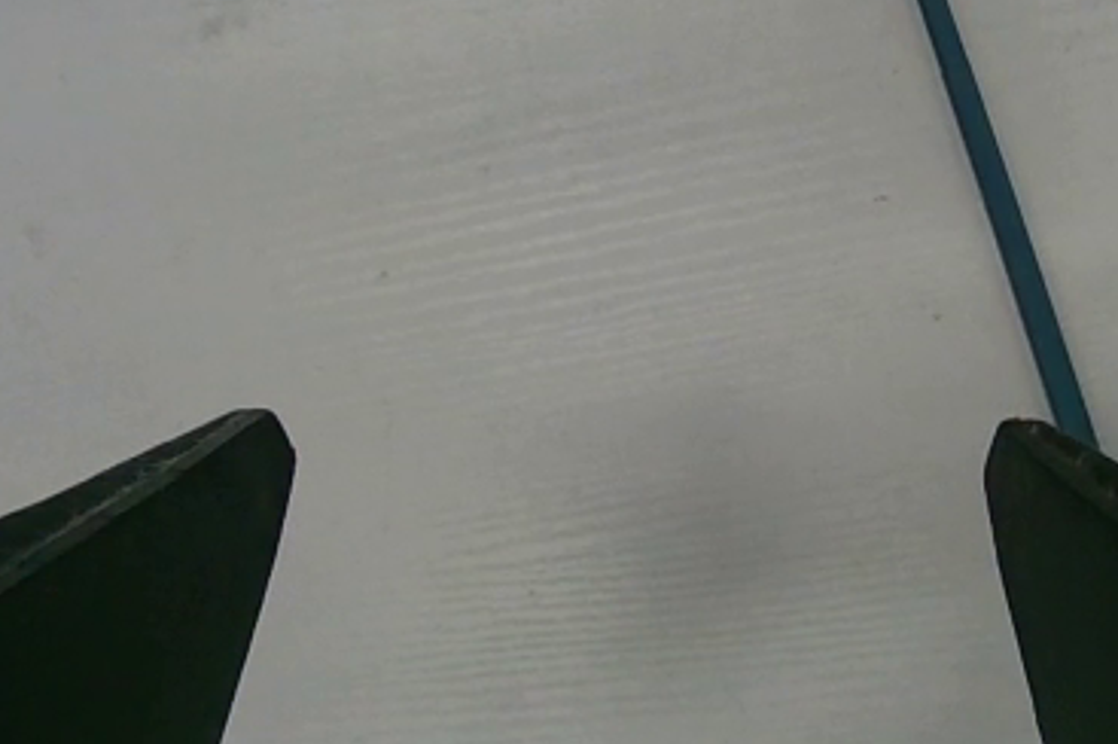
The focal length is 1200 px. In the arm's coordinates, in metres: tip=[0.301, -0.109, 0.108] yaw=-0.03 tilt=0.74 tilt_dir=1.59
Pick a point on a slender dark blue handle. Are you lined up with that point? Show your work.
Slender dark blue handle: at (973, 117)
Going straight down, the gripper lands at: (674, 321)
Gap right in the picture ≈ 0.058 m
Gap up in the picture ≈ 0.042 m
Picture right, in the arm's axes = (cos(yaw), sin(yaw)) = (cos(-0.03), sin(-0.03)) = (1.000, -0.030)
Picture up, in the arm's axes = (-sin(yaw), cos(yaw)) = (0.030, 1.000)
Move = gap right × picture right + gap up × picture up = 0.058 × (1.000, -0.030) + 0.042 × (0.030, 1.000) = (0.059, 0.040) m
New position = tip + move = (0.301, -0.109) + (0.059, 0.040) = (0.360, -0.069) m
Length of the move = √(0.059² + 0.040²) = 0.071 m
Lined up (within 0.02 m)? 0.071 ≥ 0.02, so no
